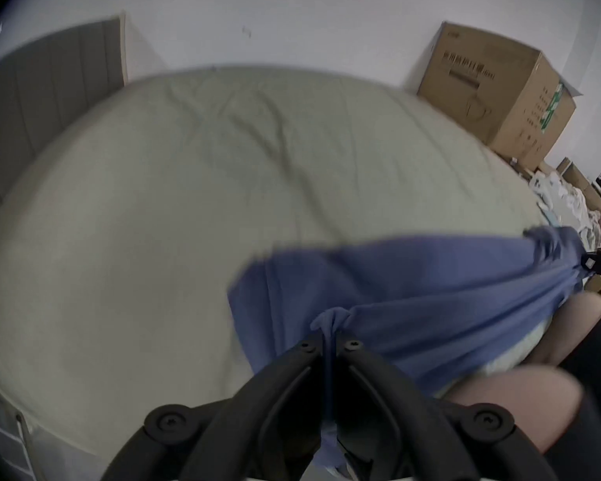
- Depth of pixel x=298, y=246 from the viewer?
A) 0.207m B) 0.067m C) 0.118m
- A
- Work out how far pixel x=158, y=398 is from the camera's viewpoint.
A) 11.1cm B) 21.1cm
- A
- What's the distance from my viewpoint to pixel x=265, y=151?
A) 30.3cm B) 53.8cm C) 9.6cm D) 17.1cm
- A
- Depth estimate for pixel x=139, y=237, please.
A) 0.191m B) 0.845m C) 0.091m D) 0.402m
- A
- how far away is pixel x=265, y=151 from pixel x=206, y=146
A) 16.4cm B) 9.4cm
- B
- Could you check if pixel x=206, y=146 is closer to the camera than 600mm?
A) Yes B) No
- A
